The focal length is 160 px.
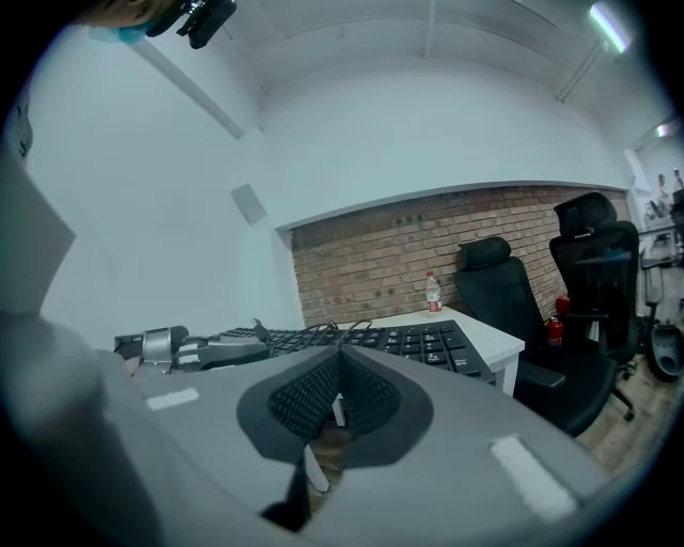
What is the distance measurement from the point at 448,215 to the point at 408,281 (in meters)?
0.529

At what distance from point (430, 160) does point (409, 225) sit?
0.442 m

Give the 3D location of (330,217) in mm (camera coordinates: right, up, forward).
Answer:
(-82, 378, 1108)

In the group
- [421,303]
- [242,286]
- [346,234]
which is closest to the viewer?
[242,286]

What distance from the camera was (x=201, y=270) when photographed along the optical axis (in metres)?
0.635

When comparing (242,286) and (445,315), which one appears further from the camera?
(242,286)

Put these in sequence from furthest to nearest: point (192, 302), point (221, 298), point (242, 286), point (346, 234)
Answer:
point (346, 234)
point (242, 286)
point (221, 298)
point (192, 302)

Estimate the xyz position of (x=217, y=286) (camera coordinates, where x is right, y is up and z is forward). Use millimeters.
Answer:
(-636, -82, 704)

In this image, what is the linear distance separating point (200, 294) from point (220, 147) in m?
0.966

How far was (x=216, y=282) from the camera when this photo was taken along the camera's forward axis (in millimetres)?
703

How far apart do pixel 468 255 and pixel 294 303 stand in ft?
3.669

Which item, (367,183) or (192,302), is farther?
(367,183)

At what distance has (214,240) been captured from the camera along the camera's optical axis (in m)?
0.728

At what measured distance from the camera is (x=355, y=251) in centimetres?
106.2

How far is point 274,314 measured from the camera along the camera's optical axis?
902 millimetres

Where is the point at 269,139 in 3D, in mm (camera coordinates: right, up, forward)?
(-575, 1045, 1012)

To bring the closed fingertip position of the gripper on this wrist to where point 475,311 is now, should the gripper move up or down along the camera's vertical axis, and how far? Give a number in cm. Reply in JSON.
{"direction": "down", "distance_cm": 15.2}

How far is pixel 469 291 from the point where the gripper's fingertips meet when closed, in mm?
904

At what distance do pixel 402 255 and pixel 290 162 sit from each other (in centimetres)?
99.7

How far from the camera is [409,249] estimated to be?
988 mm

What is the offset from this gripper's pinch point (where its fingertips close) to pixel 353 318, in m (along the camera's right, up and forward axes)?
(0.079, -0.266, 0.935)

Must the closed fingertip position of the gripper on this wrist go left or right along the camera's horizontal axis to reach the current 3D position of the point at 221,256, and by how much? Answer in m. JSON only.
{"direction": "left", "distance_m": 0.649}

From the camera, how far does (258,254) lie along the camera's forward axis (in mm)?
961

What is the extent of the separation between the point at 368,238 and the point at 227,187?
3.201 ft

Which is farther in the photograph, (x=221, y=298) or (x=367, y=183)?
(x=367, y=183)

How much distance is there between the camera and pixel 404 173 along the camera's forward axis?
85.4 centimetres

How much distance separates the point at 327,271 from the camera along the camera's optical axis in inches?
43.09
